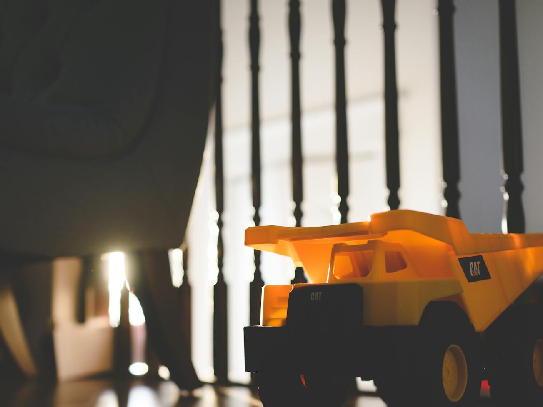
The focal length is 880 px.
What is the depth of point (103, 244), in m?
1.182
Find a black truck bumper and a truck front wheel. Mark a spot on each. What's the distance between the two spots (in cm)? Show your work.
Black truck bumper: pixel (326, 348), depth ≈ 80.4 cm
Truck front wheel: pixel (301, 398), depth ≈ 86.8 cm
Offset across the image ≈ 5.8 cm
Depth offset = 86.8 - 80.4 = 6.4 cm
Total distance = sqrt(offset across the image^2 + depth offset^2) = sqrt(5.8^2 + 6.4^2) = 8.6 cm
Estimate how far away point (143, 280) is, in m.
1.257
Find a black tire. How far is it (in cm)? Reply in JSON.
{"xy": [431, 371], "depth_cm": 79.0}
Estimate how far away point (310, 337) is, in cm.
81.3
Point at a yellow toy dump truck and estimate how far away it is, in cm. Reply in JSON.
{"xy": [403, 320], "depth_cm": 78.7}
